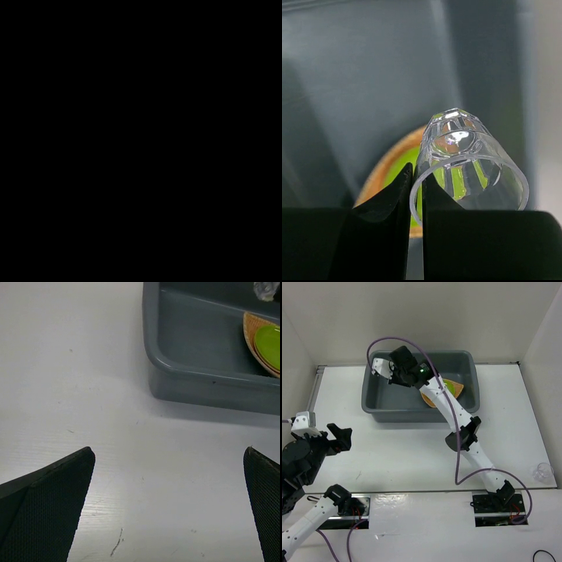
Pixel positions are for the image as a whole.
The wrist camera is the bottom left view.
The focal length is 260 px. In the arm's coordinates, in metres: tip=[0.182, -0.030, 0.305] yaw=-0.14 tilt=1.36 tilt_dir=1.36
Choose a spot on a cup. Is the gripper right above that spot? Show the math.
Cup: pixel (268, 284)
Where the gripper would land: (117, 512)
Gap right in the image ≈ 0.170 m
Gap up in the image ≈ 0.312 m
Image right, in the arm's axes = (cos(yaw), sin(yaw)) = (cos(-0.14), sin(-0.14)) = (0.990, -0.140)
Image up, in the arm's axes = (-sin(yaw), cos(yaw)) = (0.140, 0.990)
Move = gap right · image right + gap up · image up = 0.170 · (0.990, -0.140) + 0.312 · (0.140, 0.990) = (0.212, 0.285) m
Target = tip + move = (0.182, -0.030) + (0.212, 0.285) = (0.394, 0.255) m
Length of the move = √(0.212² + 0.285²) = 0.355 m
Lined up (within 0.02 m)? 0.355 ≥ 0.02, so no
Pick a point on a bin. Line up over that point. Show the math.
Bin: pixel (263, 396)
Where the gripper would land: (117, 512)
Gap right in the image ≈ 0.237 m
Gap up in the image ≈ 0.207 m
Image right, in the arm's axes = (cos(yaw), sin(yaw)) = (cos(-0.14), sin(-0.14)) = (0.990, -0.140)
Image up, in the arm's axes = (-sin(yaw), cos(yaw)) = (0.140, 0.990)
Move = gap right · image right + gap up · image up = 0.237 · (0.990, -0.140) + 0.207 · (0.140, 0.990) = (0.264, 0.172) m
Target = tip + move = (0.182, -0.030) + (0.264, 0.172) = (0.446, 0.142) m
Length of the move = √(0.264² + 0.172²) = 0.315 m
Lined up already (within 0.02 m)? 0.315 ≥ 0.02, so no
